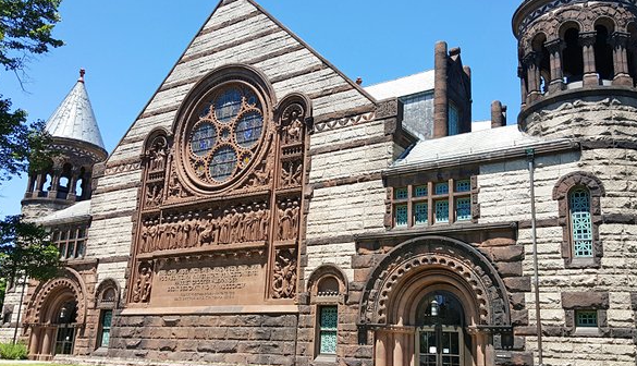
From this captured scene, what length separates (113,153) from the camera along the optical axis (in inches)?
1295

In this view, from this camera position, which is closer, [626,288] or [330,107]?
[626,288]

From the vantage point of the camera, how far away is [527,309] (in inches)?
730

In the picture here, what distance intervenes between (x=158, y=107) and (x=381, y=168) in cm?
1426

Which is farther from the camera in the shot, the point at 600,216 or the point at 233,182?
the point at 233,182

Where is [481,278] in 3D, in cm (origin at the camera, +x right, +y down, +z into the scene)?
(522, 305, 1952)

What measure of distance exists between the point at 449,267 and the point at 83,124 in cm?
2976

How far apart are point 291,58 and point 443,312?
43.2 feet

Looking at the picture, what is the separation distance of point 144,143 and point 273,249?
10.7 metres

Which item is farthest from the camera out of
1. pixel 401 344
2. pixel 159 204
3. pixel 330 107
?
pixel 159 204

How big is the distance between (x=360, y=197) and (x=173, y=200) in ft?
34.3

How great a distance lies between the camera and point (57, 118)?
41.5 metres

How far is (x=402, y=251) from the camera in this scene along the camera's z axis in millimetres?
21371

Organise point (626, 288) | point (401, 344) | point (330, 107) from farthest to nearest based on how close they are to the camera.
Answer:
point (330, 107)
point (401, 344)
point (626, 288)

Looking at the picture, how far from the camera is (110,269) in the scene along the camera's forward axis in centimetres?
3062

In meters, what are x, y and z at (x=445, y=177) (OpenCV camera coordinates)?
(4.50, -0.21, 21.63)

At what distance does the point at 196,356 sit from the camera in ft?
84.6

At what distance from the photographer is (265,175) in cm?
2659

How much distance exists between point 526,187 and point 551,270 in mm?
2827

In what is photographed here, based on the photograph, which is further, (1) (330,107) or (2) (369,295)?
(1) (330,107)

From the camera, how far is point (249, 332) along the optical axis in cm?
2465

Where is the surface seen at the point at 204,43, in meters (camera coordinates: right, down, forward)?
(-5.78, -7.08, 31.35)

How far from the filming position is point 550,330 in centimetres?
1806
